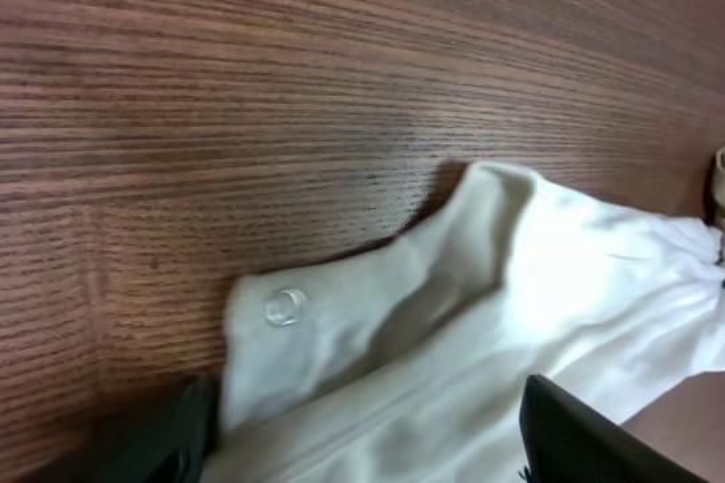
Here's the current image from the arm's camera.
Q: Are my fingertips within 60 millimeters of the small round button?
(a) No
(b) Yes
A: b
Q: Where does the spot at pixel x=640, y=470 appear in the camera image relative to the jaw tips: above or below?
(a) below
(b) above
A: a
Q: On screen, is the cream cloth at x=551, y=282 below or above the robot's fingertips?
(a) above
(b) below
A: a
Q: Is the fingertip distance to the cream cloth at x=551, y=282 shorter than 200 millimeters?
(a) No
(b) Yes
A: b
